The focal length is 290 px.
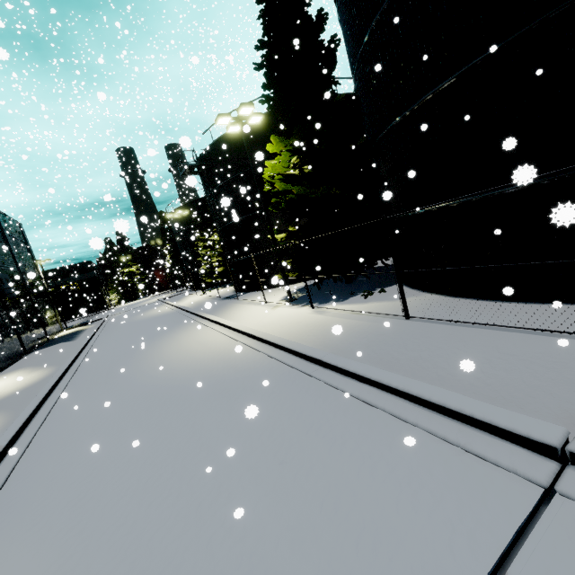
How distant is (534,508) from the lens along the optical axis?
3.10 m

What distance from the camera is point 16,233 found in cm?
3538

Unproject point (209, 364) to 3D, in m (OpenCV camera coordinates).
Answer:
(-2.69, 2.66, 9.95)

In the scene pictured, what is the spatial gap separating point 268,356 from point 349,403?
13.3 ft

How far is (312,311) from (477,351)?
24.2 ft

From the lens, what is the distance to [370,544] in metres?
3.01

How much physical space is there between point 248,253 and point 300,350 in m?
16.7

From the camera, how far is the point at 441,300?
9.41 m

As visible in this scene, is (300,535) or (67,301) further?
(67,301)

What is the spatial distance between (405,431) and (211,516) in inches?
119

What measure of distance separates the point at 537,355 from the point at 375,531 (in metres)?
4.33

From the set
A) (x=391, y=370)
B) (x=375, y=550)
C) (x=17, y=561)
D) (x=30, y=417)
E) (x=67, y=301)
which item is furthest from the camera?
(x=67, y=301)

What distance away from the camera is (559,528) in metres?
2.70

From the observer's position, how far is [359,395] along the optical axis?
551 centimetres

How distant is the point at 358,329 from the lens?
29.4 feet

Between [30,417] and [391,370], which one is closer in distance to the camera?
[391,370]

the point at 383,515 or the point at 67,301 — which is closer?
the point at 383,515

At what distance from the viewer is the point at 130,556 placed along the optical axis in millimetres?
3648

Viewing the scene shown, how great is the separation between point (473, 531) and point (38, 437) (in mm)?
10318

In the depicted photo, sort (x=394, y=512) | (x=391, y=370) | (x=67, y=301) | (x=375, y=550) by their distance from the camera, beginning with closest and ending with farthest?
(x=375, y=550)
(x=394, y=512)
(x=391, y=370)
(x=67, y=301)

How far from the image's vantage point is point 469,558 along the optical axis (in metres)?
2.67

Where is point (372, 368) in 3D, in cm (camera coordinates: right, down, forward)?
(175, 167, 592)

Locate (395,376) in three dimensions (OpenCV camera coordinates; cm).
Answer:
(203, 167, 538)
